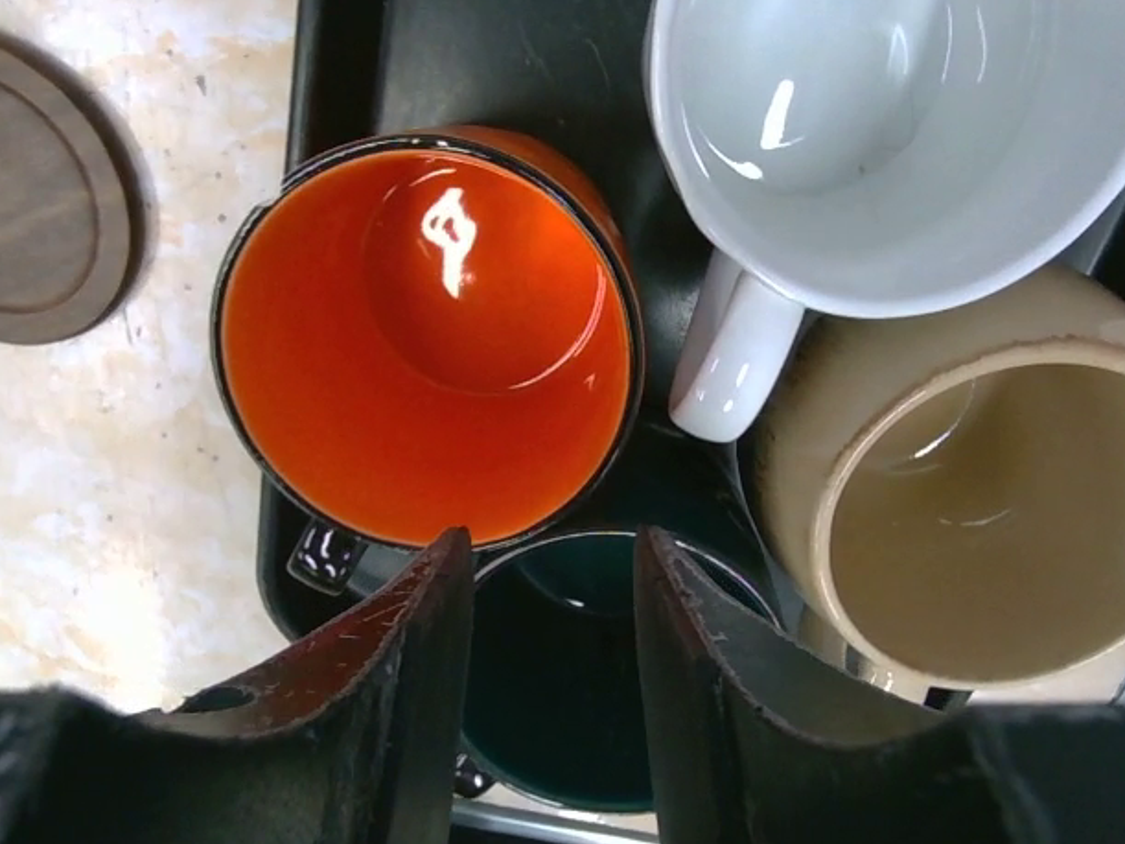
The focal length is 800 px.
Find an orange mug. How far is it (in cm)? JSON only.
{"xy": [429, 345], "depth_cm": 24.1}
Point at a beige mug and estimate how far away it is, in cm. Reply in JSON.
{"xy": [989, 454], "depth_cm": 22.2}
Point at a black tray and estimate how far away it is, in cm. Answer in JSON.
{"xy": [512, 58], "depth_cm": 21.3}
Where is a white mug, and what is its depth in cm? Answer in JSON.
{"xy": [908, 128], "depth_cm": 21.2}
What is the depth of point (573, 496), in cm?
17.1
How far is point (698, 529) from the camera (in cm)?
18.6
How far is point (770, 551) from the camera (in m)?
0.195
